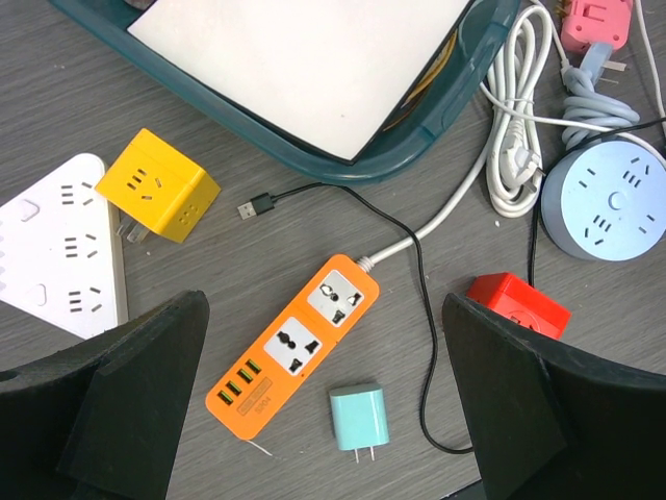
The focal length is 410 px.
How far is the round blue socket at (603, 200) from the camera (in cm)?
34.1
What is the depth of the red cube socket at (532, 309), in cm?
30.1
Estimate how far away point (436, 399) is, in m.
0.34
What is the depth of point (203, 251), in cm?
34.9
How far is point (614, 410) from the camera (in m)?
0.06
